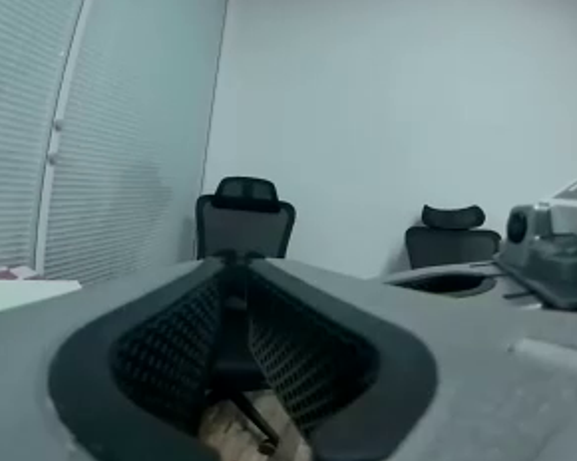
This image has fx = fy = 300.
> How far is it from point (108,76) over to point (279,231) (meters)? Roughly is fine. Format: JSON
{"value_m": 1.11}
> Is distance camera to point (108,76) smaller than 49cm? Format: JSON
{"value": false}
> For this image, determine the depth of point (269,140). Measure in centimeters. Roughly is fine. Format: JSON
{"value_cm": 183}
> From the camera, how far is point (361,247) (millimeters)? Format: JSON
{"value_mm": 1893}
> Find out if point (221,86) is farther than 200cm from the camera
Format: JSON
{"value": false}
